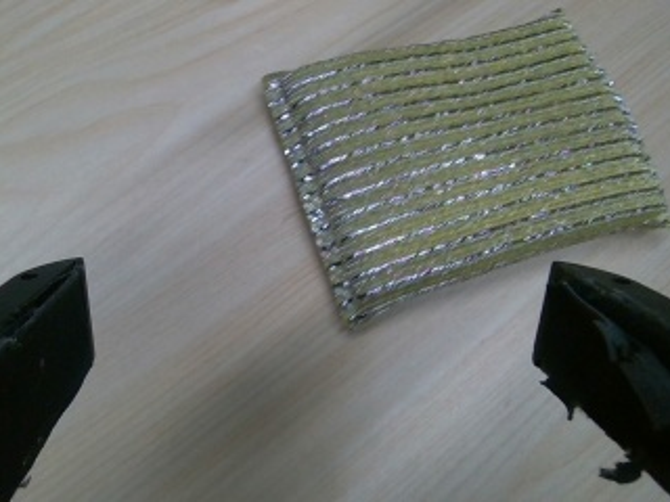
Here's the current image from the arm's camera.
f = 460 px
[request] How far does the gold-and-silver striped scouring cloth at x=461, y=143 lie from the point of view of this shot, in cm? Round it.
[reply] It's roughly 16 centimeters from the lens.
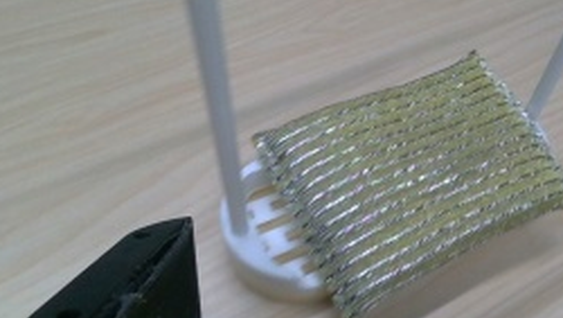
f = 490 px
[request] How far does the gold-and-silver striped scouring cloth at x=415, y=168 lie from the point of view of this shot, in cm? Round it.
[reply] It's roughly 22 centimeters from the lens.
